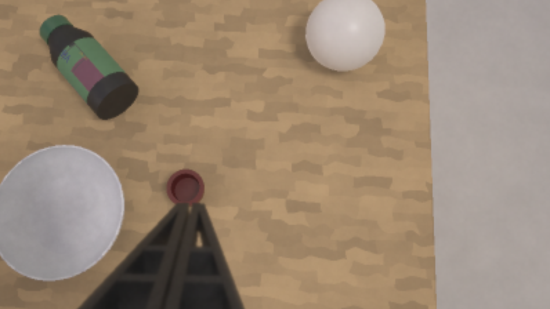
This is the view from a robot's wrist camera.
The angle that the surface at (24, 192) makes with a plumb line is 53 degrees.
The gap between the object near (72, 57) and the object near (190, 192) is 8.2 centimetres.
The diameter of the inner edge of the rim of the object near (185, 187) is 2.4 centimetres.
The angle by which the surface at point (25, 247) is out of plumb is 54 degrees.
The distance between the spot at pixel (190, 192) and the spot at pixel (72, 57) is 15.5 centimetres.
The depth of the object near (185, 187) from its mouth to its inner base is 1.3 centimetres.
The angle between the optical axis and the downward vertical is 15 degrees.
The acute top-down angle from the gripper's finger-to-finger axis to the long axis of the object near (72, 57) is 48 degrees.
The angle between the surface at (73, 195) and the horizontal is 0 degrees.
